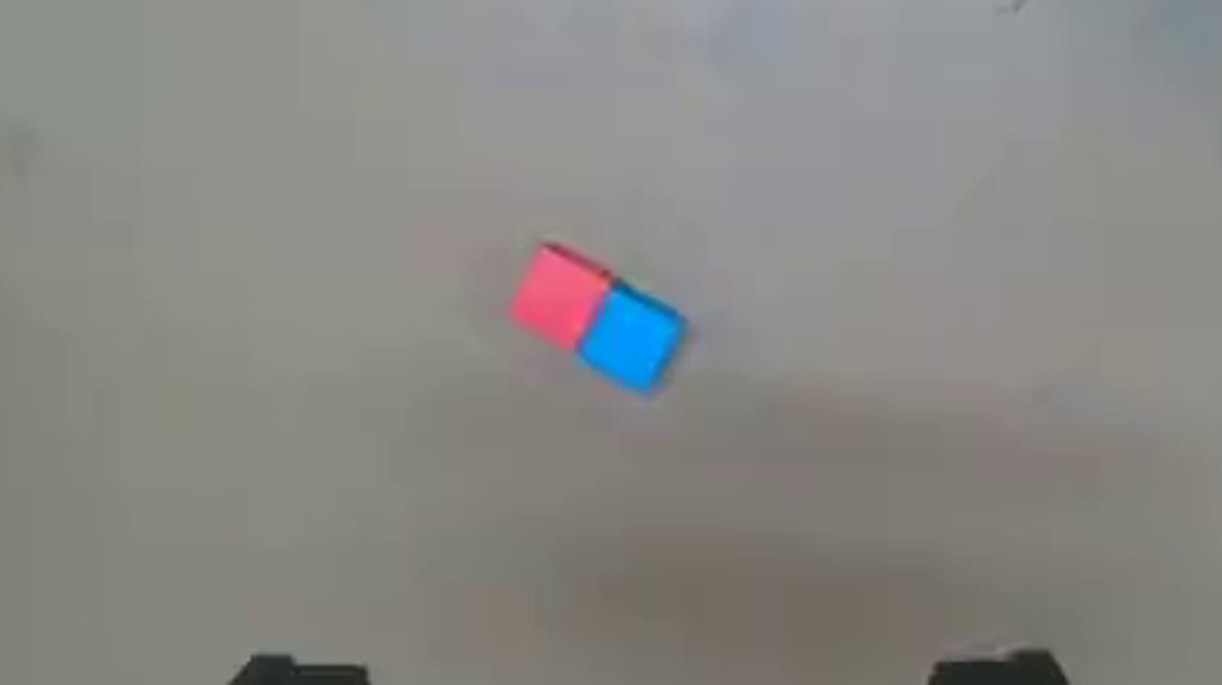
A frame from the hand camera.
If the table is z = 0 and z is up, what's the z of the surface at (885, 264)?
Approximately 0.0 cm

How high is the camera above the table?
Approximately 59.3 cm

